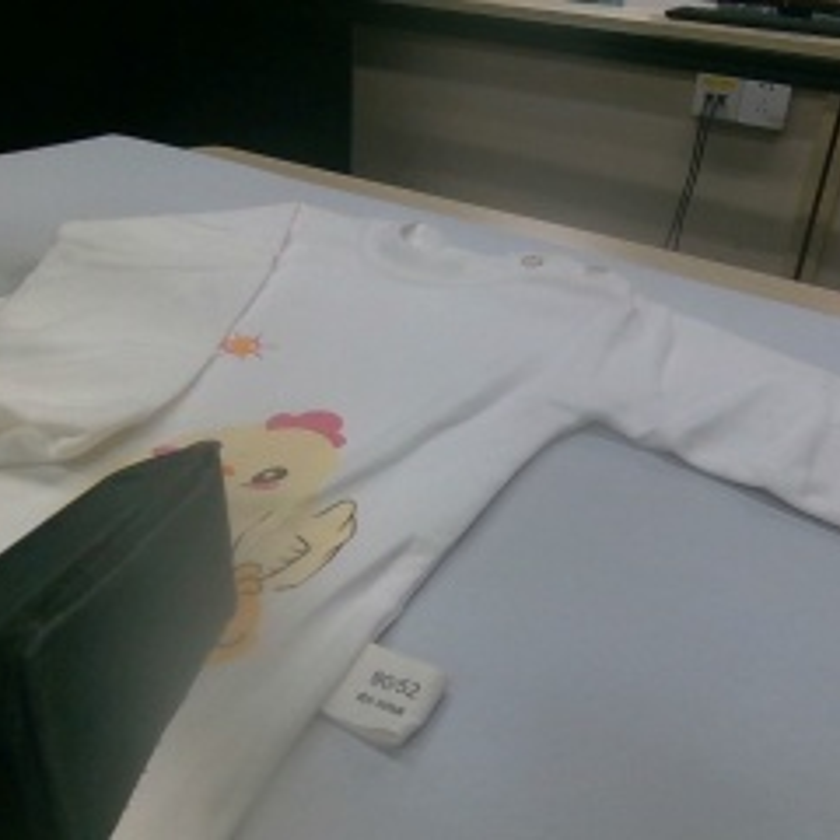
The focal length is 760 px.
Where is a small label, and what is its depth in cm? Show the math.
Position in the image: (383, 705)
Edge pixels: (361, 734), (411, 658)
Apparent span = sqrt((411 - 361)^2 + (734 - 658)^2) = 91 px
Physical span: about 2.2 cm
Distance = focal length * physical span / apparent span = 760 * 2.2 / 91 = 18.4 cm
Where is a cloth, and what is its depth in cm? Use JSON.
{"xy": [418, 355], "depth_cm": 33.3}
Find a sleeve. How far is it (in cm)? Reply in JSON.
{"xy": [757, 414], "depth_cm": 31.0}
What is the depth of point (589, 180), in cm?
157.6
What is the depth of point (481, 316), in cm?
36.8
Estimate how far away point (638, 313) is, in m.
0.382
